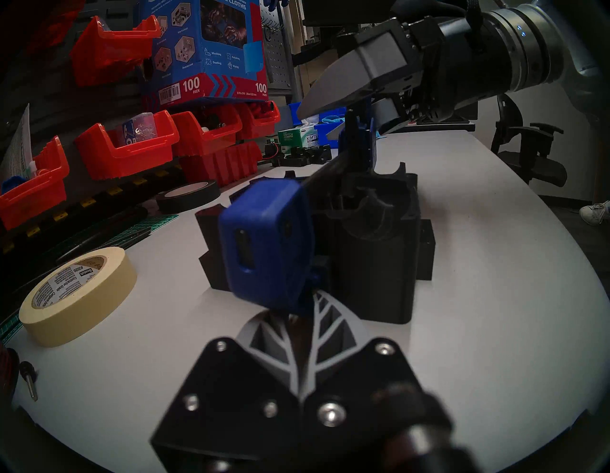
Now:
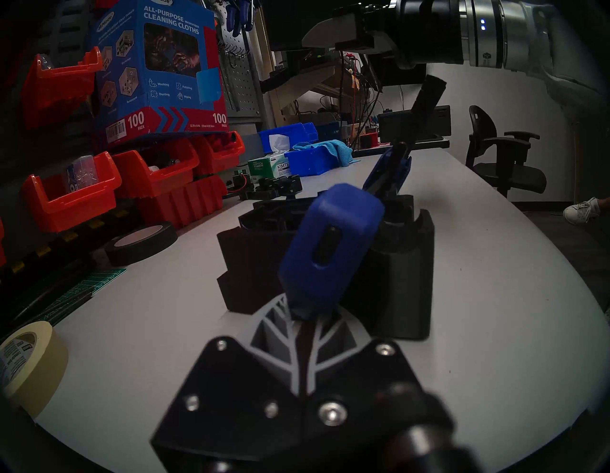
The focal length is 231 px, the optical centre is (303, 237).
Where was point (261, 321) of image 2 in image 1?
on the gripper
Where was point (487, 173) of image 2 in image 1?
[511, 161]
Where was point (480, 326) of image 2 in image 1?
[479, 250]
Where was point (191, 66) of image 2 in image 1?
[239, 38]
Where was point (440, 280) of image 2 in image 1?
[451, 223]
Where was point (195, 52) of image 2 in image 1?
[243, 26]
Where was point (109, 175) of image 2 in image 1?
[169, 131]
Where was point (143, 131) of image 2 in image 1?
[198, 95]
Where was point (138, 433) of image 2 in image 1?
[219, 310]
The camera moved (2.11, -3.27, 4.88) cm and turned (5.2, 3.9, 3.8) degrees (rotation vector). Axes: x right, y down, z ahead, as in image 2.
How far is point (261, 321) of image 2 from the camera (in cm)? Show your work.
Match in image 1: it moves with the camera, so can't triangulate
Depth: about 9.4 cm
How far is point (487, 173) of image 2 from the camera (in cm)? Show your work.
Match in image 1: (511, 161)
Lens distortion: too large to triangulate
Depth: about 123.8 cm
